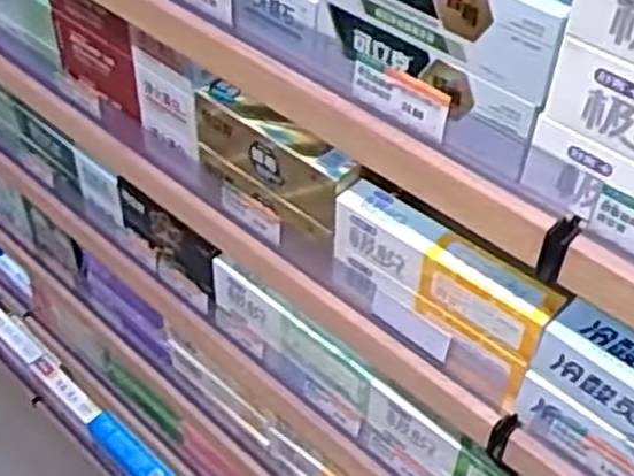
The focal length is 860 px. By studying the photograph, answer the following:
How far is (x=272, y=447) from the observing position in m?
1.17

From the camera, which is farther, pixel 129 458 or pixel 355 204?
pixel 129 458

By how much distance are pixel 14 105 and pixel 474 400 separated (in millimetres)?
732

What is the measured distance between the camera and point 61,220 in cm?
129.6

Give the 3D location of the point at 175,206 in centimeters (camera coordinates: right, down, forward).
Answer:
(-16.2, -3.6, 97.9)

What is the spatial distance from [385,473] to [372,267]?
32.6 centimetres

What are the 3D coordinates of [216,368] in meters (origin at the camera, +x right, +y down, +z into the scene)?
(-0.135, 0.175, 1.155)

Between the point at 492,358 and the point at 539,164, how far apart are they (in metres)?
0.22

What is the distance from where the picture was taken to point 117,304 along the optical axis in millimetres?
1336

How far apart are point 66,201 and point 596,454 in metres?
0.83

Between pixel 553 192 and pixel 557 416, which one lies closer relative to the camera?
pixel 553 192

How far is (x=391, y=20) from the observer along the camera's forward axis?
564 millimetres

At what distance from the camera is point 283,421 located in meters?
1.09

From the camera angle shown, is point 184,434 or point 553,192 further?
point 184,434

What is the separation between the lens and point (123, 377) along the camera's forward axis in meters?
1.53

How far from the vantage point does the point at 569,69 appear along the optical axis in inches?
19.20

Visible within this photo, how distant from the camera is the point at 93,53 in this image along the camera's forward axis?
2.953 feet

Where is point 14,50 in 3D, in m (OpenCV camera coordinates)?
(-0.366, -0.227, 1.037)

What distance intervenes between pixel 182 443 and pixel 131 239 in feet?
1.62

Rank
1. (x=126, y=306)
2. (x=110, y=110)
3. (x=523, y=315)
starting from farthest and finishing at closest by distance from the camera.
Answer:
(x=126, y=306), (x=110, y=110), (x=523, y=315)

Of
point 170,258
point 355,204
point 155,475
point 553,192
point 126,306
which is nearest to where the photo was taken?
point 553,192

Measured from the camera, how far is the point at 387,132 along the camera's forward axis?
0.60 metres

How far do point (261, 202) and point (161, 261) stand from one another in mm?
303
